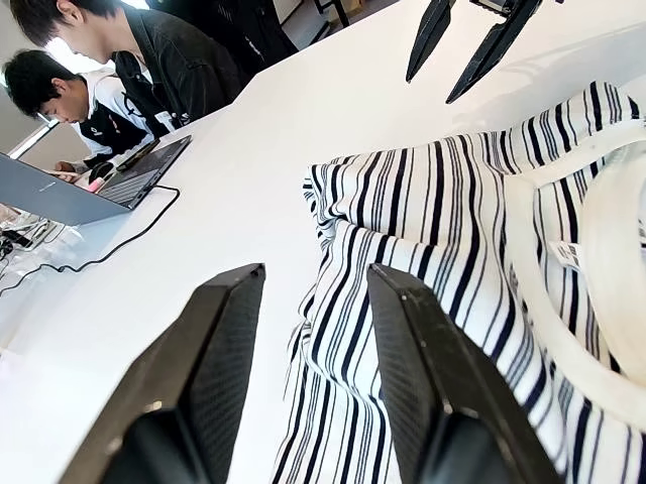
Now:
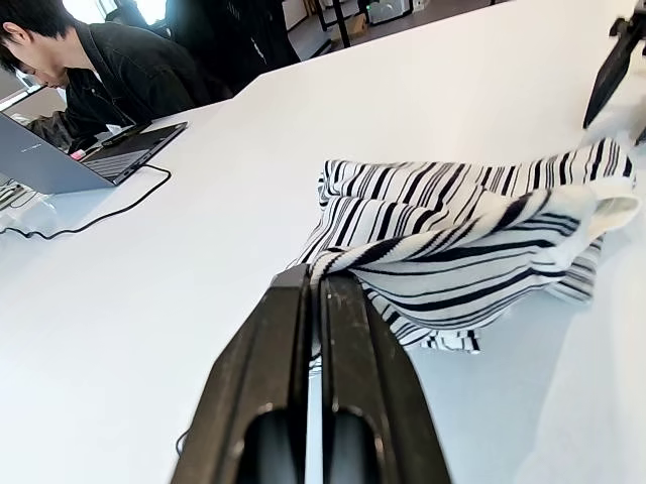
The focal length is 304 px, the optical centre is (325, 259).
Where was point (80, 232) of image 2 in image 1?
[103, 262]
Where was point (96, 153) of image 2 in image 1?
[111, 179]
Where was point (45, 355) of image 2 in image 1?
[79, 391]
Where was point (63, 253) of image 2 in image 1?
[89, 285]
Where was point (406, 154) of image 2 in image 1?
[411, 138]
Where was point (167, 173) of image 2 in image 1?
[175, 192]
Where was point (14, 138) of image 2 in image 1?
[30, 179]
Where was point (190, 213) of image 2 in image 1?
[199, 231]
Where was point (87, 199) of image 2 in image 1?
[108, 227]
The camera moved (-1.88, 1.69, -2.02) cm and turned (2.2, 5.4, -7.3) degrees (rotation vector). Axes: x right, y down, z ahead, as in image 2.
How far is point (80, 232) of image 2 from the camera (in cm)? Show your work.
Match in image 1: (103, 262)
Lens distortion: small
Corrected for the turn = (103, 262) rotated by (-2.2, -5.4, 7.3) degrees = (57, 242)
Parallax in x = 57 - 80 = -23 px
Pixels from centre = 57 - 325 = -268 px
Depth = (focal length × move right - pixels from centre × move ahead) / parallax = (304 × (-1.88) - (-268) × (-2.02)) / (-23) = (-571.52 - 541.36) / (-23) = -1112.88 / (-23) = 48.4 cm
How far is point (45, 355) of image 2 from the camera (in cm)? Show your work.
Match in image 1: (79, 391)
Lens distortion: small
Corrected for the turn = (79, 391) rotated by (-2.2, -5.4, 7.3) degrees = (5, 380)
Parallax in x = 5 - 45 = -40 px
Pixels from centre = 5 - 325 = -320 px
Depth = (focal length × move right - pixels from centre × move ahead) / parallax = (304 × (-1.88) - (-320) × (-2.02)) / (-40) = (-571.52 - 646.4) / (-40) = -1217.92 / (-40) = 30.4 cm
